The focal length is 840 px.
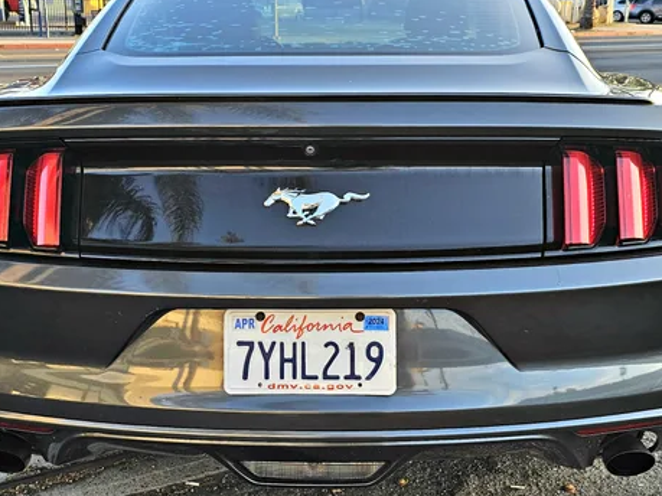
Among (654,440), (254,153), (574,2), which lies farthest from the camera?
(574,2)

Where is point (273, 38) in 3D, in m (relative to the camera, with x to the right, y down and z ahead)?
(-0.17, -0.63, 2.50)

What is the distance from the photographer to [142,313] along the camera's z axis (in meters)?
1.85

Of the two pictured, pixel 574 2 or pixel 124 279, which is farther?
pixel 574 2

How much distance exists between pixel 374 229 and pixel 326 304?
0.19 m

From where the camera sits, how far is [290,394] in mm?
1868

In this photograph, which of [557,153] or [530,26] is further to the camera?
[530,26]

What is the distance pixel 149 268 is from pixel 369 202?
51 centimetres

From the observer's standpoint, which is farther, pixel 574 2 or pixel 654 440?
pixel 574 2

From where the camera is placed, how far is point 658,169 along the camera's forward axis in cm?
195

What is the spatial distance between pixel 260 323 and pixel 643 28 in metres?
36.7

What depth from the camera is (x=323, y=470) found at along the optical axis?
1.95 meters

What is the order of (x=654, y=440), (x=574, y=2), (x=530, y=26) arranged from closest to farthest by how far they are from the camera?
(x=654, y=440) < (x=530, y=26) < (x=574, y=2)

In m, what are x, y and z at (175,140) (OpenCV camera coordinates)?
(-0.34, -0.24, 1.83)

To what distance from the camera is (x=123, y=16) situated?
8.88 ft

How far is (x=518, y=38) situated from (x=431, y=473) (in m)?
1.40

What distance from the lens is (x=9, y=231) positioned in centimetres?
192

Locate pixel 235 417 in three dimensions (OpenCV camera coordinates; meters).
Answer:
(-0.21, 0.37, 1.87)

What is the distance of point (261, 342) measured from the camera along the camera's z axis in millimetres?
1851

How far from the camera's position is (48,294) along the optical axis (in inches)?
74.0

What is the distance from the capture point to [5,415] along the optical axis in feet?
6.47

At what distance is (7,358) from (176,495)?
900 mm

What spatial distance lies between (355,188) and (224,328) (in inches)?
16.6
